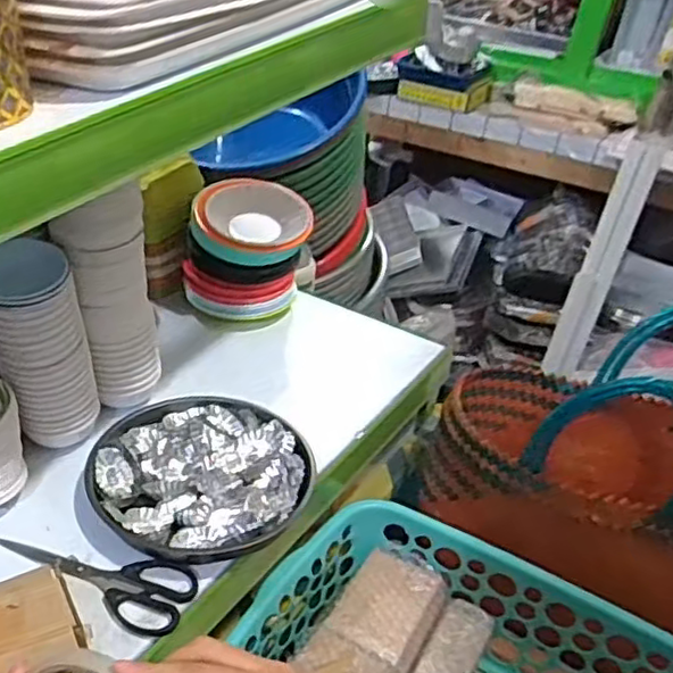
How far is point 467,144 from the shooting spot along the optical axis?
232.8 cm

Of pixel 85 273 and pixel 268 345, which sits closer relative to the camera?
pixel 85 273

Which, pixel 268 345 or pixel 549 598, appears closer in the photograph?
pixel 549 598

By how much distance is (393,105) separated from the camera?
2.384 meters

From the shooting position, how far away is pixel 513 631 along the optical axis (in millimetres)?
802

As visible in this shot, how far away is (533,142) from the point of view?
222.4 centimetres

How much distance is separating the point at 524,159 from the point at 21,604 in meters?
2.017

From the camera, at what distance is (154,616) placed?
0.551 meters

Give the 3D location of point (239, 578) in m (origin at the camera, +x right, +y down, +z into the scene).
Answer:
(-0.088, 0.220, 0.621)

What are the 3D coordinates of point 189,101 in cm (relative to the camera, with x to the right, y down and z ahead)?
(-10.7, -15.9, 52.8)

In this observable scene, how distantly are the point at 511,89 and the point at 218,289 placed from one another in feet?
5.274

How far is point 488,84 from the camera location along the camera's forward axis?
92.00 inches

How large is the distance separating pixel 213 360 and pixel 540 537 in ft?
1.352

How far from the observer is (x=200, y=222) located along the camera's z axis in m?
0.887

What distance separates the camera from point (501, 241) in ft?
7.943

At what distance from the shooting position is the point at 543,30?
2.350 metres

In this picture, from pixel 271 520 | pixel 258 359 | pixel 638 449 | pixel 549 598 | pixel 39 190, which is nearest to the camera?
pixel 39 190

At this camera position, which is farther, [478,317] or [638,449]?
[478,317]

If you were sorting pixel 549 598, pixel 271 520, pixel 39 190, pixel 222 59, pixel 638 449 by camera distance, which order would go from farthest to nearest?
pixel 638 449
pixel 549 598
pixel 271 520
pixel 222 59
pixel 39 190

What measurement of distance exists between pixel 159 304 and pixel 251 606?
468 mm

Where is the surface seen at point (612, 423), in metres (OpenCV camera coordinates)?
(0.334, 0.119, 0.974)

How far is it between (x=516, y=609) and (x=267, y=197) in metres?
0.550
